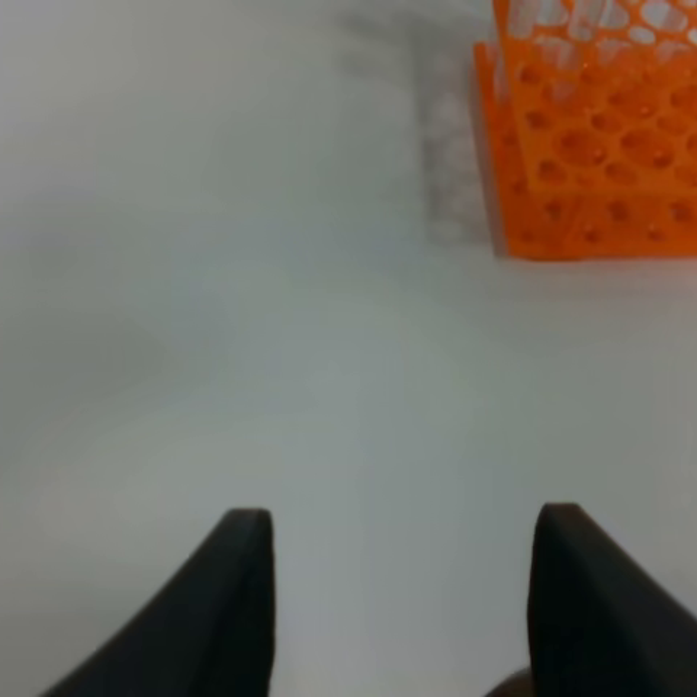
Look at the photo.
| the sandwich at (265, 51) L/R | No sandwich in this image. |
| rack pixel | (665, 161) |
